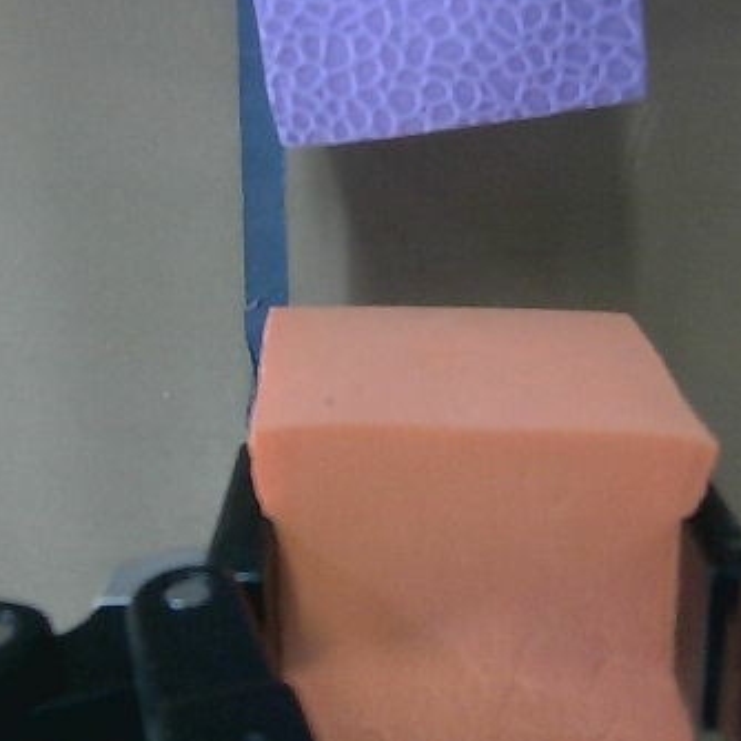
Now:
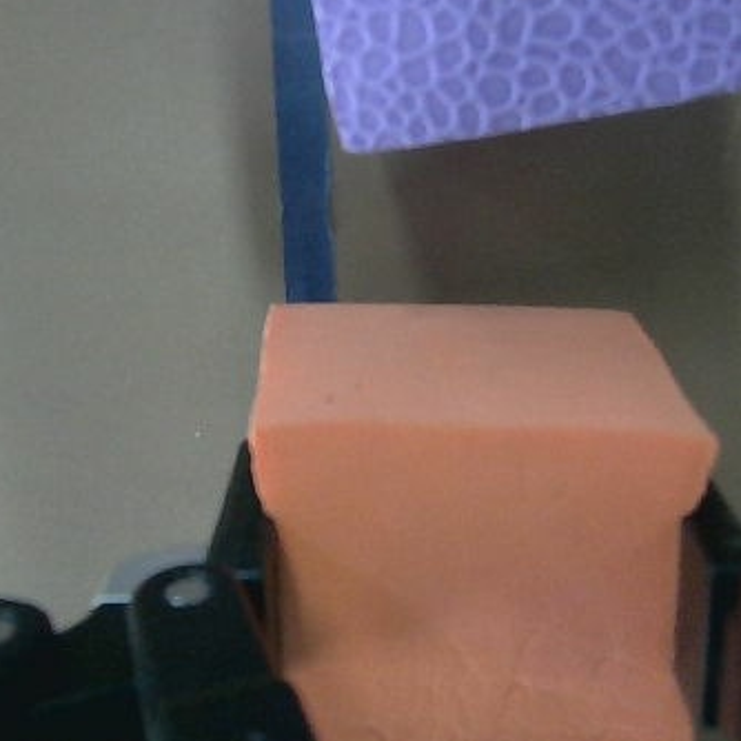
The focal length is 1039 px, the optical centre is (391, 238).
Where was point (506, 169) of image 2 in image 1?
[438, 171]
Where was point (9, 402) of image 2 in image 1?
[2, 363]
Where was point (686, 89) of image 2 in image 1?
[554, 105]
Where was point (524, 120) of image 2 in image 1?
[426, 125]
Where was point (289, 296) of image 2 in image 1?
[247, 276]
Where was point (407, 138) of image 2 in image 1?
[331, 137]
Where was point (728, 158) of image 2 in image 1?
[627, 167]
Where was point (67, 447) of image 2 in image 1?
[51, 403]
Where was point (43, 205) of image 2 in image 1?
[37, 190]
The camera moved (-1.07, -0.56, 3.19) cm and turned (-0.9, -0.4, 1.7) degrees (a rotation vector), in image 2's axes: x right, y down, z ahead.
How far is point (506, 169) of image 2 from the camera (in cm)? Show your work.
In image 1: (438, 171)
Lens distortion: small
Without the rotation = (438, 171) rotated by (0.9, 0.4, -1.7) degrees = (443, 153)
Disparity in x = 443 - 506 = -63 px
Pixels from centre = 443 - 391 = 52 px
Depth = (focal length * move right - pixels from centre * move ahead) / disparity = (1039 * (-1.07) - 52 * 3.19) / (-63) = (-1111.73 - 165.88) / (-63) = -1277.61 / (-63) = 20.3 cm
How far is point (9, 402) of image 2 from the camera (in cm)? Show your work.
In image 1: (2, 363)
Lens distortion: small
Without the rotation = (2, 363) rotated by (0.9, 0.4, -1.7) degrees = (15, 357)
Disparity in y = 357 - 402 = -45 px
Pixels from centre = 357 - 238 = 119 px
Depth = (focal length * move down - pixels from centre * move ahead) / disparity = (1039 * (-0.56) - 119 * 3.19) / (-45) = (-581.84 - 379.61) / (-45) = -961.45 / (-45) = 21.4 cm
